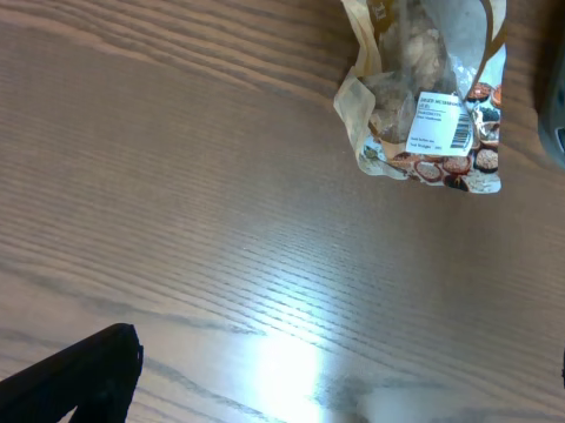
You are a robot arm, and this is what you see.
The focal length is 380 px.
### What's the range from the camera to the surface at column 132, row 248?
315 millimetres

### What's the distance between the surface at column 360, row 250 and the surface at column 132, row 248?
180 millimetres

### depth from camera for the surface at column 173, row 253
311 millimetres

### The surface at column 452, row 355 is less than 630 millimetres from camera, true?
yep

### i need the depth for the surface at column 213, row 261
306 millimetres

